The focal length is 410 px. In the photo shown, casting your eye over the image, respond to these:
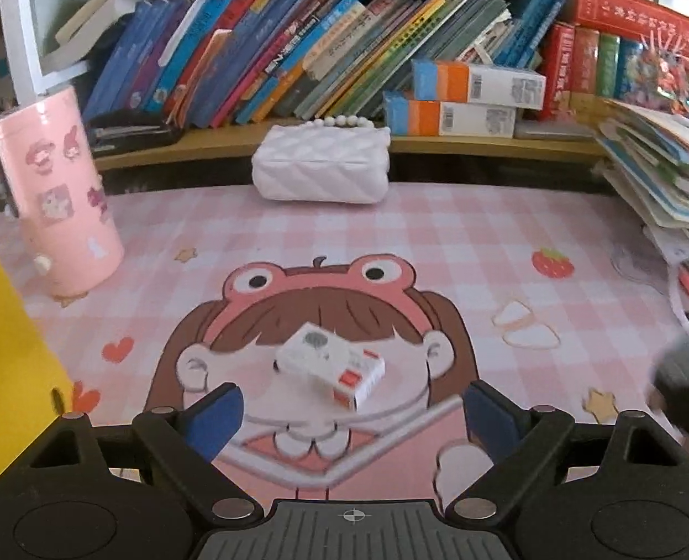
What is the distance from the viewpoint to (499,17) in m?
0.38

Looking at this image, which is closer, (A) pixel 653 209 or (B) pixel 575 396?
(B) pixel 575 396

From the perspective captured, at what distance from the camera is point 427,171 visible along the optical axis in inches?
17.37

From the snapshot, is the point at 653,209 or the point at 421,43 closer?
the point at 653,209

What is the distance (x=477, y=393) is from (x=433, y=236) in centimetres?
22.6

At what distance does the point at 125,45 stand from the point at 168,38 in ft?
0.22

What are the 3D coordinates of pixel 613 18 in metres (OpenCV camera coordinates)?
(0.340, -0.339, 0.364)

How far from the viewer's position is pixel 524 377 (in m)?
0.22

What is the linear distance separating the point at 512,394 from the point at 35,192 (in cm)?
34.5

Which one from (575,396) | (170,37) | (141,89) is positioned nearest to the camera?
(575,396)

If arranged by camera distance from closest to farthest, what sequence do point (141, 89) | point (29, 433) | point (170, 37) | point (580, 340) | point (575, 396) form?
1. point (29, 433)
2. point (575, 396)
3. point (580, 340)
4. point (170, 37)
5. point (141, 89)

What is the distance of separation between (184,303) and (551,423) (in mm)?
258

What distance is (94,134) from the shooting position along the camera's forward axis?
446mm

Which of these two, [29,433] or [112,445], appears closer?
[112,445]

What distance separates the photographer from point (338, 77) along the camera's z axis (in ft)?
1.46

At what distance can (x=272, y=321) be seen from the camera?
0.872 feet

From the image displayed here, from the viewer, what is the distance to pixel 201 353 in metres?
0.24

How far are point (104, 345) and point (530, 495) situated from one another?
278 millimetres

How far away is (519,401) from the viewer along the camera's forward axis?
0.679 feet

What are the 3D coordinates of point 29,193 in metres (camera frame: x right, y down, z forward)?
(-0.230, -0.064, 0.230)

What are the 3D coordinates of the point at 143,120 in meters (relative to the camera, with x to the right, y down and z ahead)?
(-0.254, -0.202, 0.448)

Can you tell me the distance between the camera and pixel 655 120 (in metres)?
0.26

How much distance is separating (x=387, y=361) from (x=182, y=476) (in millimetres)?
179
